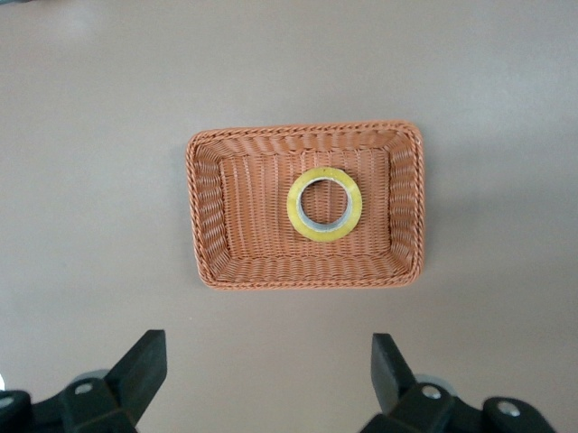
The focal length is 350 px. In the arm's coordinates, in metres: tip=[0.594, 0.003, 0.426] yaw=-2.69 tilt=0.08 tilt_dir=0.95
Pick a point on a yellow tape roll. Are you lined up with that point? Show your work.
Yellow tape roll: pixel (318, 232)
Where the gripper would land: (302, 229)
Error right in the picture ≈ 0.023 m
Error up in the picture ≈ -0.005 m
Picture right, in the arm's axes = (cos(yaw), sin(yaw)) = (cos(-2.69), sin(-2.69)) = (-0.900, -0.436)
Picture up, in the arm's axes = (-sin(yaw), cos(yaw)) = (0.436, -0.900)
Move = error right × picture right + error up × picture up = 0.023 × (-0.900, -0.436) + (-0.005) × (0.436, -0.900) = (-0.023, -0.006) m
New position = tip + move = (0.594, 0.003) + (-0.023, -0.006) = (0.571, -0.003) m
Length of the move = √((-0.023)² + (-0.006)²) = 0.024 m
Lined up (within 0.02 m)? 0.024 ≥ 0.02, so no
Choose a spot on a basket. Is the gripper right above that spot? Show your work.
Basket: pixel (244, 170)
Where the gripper would land: (302, 229)
Error right in the picture ≈ -0.096 m
Error up in the picture ≈ 0.092 m
Picture right, in the arm's axes = (cos(yaw), sin(yaw)) = (cos(-2.69), sin(-2.69)) = (-0.900, -0.436)
Picture up, in the arm's axes = (-sin(yaw), cos(yaw)) = (0.436, -0.900)
Move = error right × picture right + error up × picture up = -0.096 × (-0.900, -0.436) + 0.092 × (0.436, -0.900) = (0.127, -0.041) m
New position = tip + move = (0.594, 0.003) + (0.127, -0.041) = (0.721, -0.038) m
Length of the move = √(0.127² + (-0.041)²) = 0.133 m
Lined up (within 0.02 m)? 0.133 ≥ 0.02, so no
